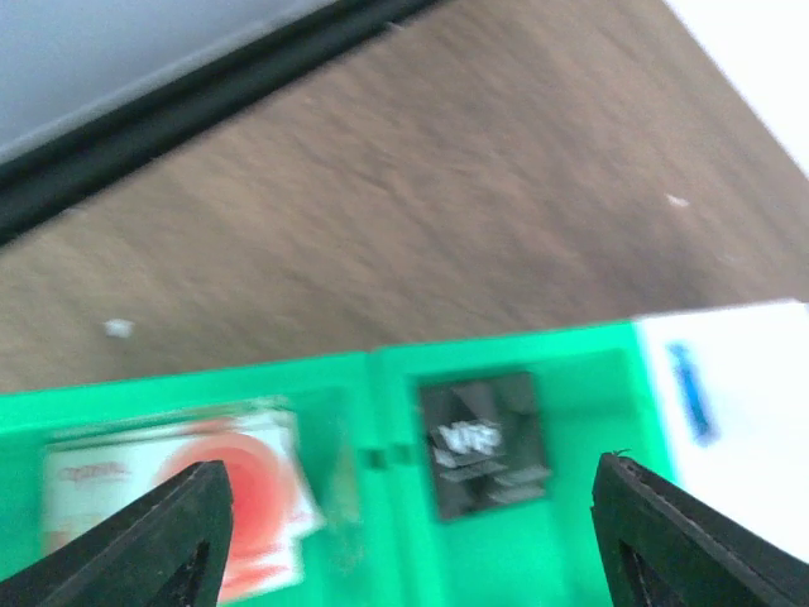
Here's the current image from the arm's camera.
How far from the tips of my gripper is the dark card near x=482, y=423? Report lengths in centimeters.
14.8
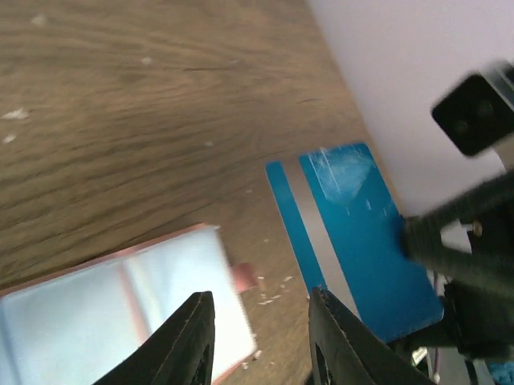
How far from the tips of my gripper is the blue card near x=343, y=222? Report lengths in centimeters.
5.9
